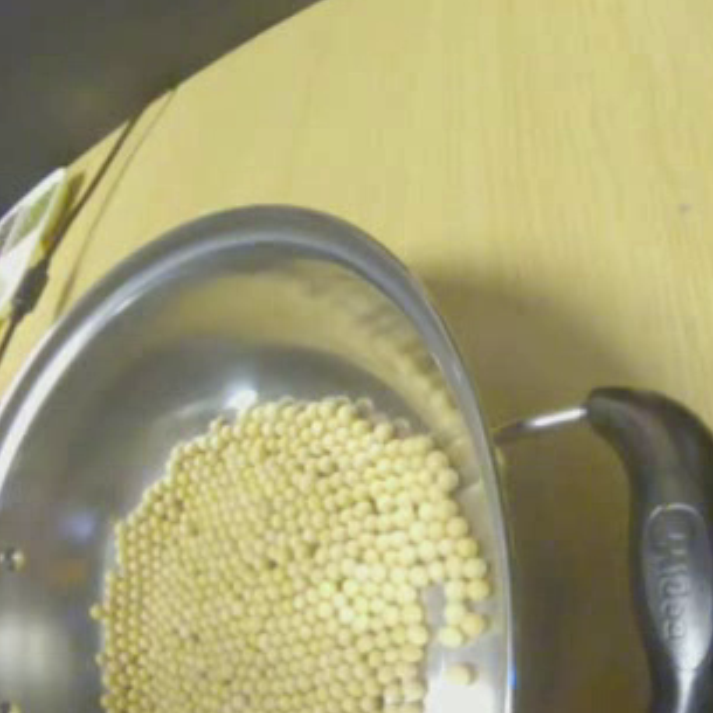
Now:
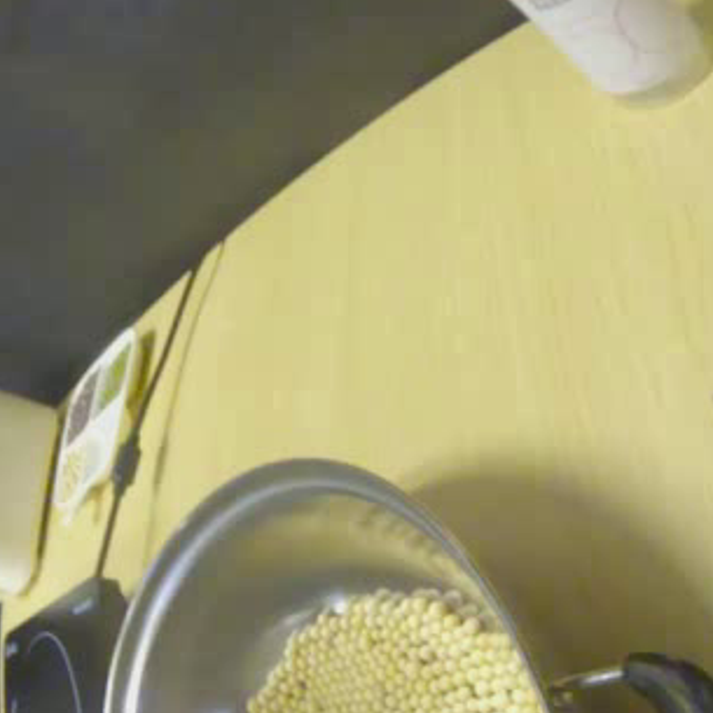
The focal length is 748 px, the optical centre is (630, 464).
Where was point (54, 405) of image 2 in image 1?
out of view
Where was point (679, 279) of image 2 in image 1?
[657, 109]
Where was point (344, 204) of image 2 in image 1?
[310, 50]
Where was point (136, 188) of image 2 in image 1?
[104, 22]
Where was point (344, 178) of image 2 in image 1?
[315, 29]
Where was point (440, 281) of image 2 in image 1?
[401, 110]
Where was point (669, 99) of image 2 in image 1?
out of view
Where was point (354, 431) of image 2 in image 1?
hidden
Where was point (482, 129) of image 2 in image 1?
out of view
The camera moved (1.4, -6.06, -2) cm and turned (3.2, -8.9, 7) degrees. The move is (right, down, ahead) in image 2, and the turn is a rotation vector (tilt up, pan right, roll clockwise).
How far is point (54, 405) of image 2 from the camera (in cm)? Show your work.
Match in image 1: out of view, so can't triangulate
Estimated depth ≈ 65.8 cm
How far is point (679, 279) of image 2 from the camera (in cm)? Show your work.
Match in image 1: (657, 109)
Lens distortion: too large to triangulate
Estimated depth ≈ 28.4 cm
